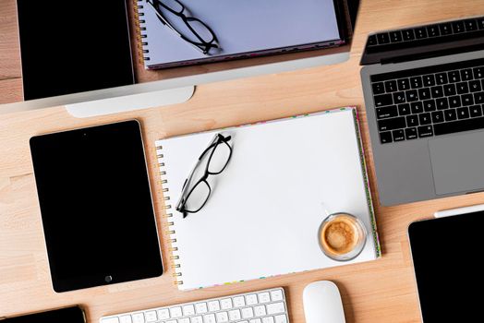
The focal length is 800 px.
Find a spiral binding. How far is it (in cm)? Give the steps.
Position in the image: (169, 218)
Endpoints: (158, 146), (178, 284)
Size in the image = sqrt((178 - 158)^2 + (284 - 146)^2) = 139 px
Actual size ≈ 21.3 cm
Depth = focal length * actual size / size in the image = 800 * 21.3 / 139 = 122.6 cm
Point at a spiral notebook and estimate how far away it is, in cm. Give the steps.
Position in the image: (267, 197)
Endpoints: (173, 242), (363, 155)
Size in the image = sqrt((363 - 173)^2 + (242 - 155)^2) = 209 px
Actual size ≈ 31.6 cm
Depth = focal length * actual size / size in the image = 800 * 31.6 / 209 = 121.0 cm
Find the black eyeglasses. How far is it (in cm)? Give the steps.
Position in the image: (202, 173)
Endpoints: (183, 217), (227, 136)
Size in the image = sqrt((227 - 183)^2 + (217 - 136)^2) = 92 px
Actual size ≈ 14.0 cm
Depth = focal length * actual size / size in the image = 800 * 14.0 / 92 = 121.7 cm
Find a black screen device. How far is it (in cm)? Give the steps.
Position in the image: (95, 205)
Endpoints: (84, 129), (108, 282)
Size in the image = sqrt((108 - 84)^2 + (282 - 129)^2) = 155 px
Actual size ≈ 23.6 cm
Depth = focal length * actual size / size in the image = 800 * 23.6 / 155 = 121.8 cm
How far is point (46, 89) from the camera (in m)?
1.207
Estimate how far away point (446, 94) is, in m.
1.181
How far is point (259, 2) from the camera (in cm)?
116.7
